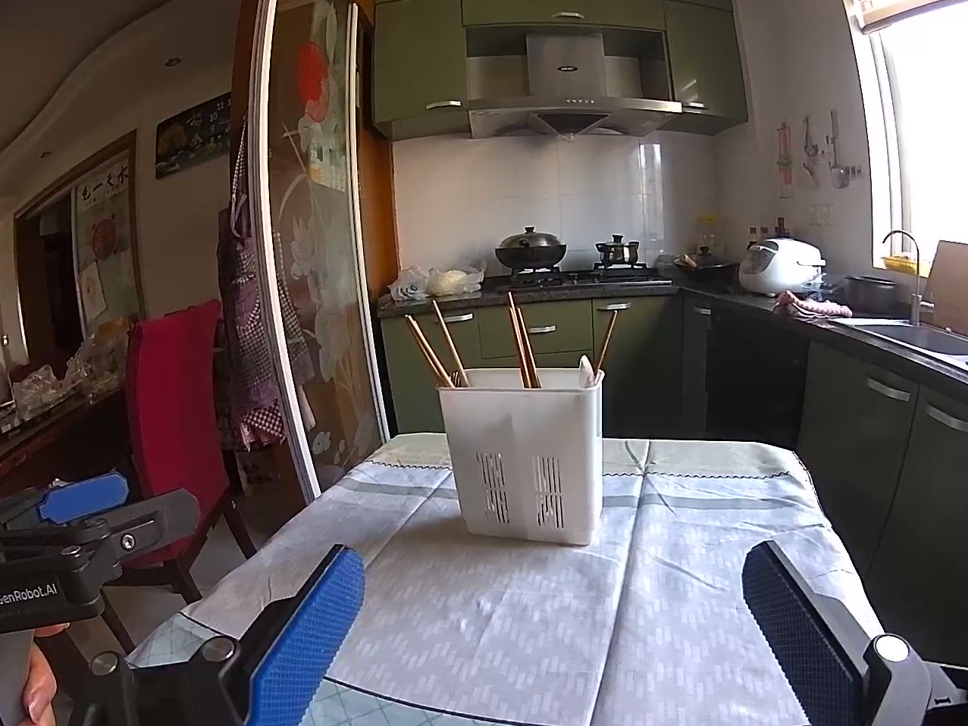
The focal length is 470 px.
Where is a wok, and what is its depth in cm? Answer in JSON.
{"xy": [531, 251], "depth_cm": 190.7}
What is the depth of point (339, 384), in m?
1.35
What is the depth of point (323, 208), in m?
1.23
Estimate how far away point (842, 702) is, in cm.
6.0
